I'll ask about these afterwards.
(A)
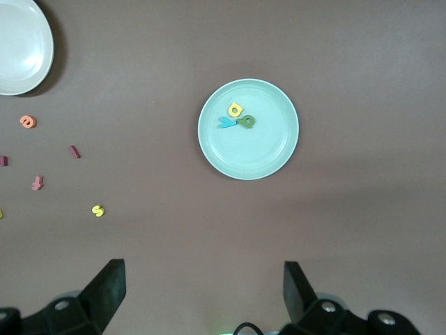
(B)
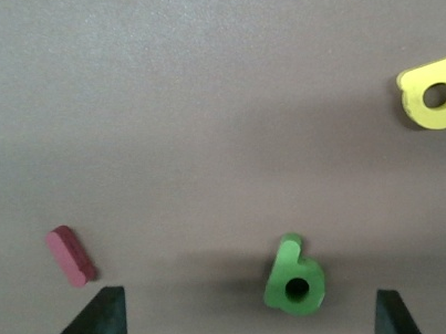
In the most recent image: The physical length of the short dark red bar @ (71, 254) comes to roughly 1.1 inches.
